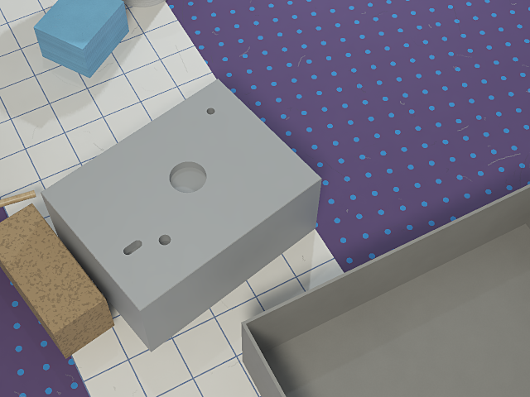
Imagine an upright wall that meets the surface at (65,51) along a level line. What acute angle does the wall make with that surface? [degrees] 0°
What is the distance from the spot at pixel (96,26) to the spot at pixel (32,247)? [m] 0.230 metres
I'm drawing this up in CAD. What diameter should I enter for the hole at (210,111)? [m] 0.006 metres
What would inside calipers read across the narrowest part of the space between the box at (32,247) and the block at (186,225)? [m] 0.006 metres
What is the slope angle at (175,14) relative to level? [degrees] 5°
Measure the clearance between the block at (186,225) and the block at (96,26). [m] 0.125 metres
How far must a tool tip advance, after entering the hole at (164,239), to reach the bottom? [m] 0.009 metres
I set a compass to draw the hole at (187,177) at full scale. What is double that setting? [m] 0.028 metres
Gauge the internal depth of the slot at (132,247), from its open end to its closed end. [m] 0.009 metres
